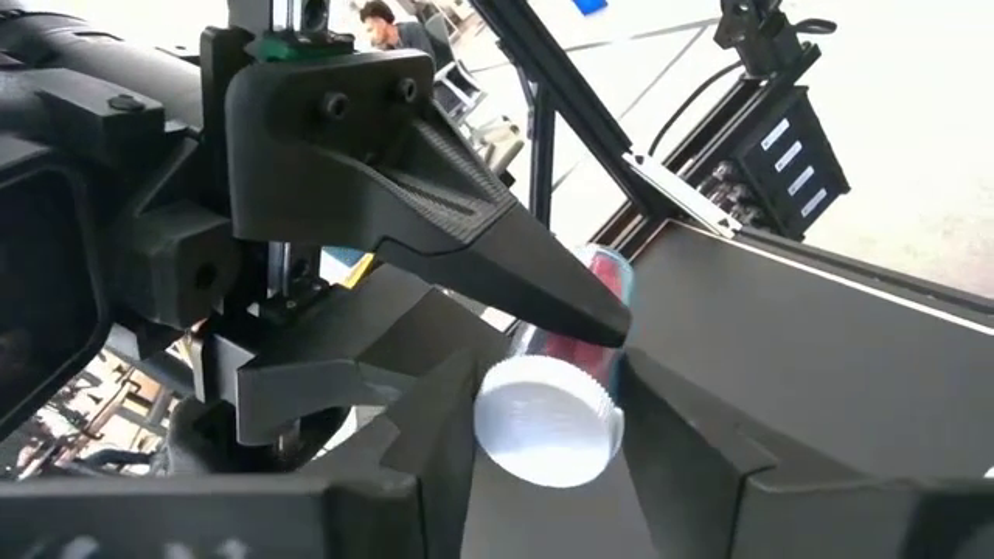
I need the width of the white cap at [550, 420]. Use metres.

About 0.026 metres, judging by the image.

What distance separates the white cap at [550, 420] from the camera, in metres?

Roughly 0.087 metres.

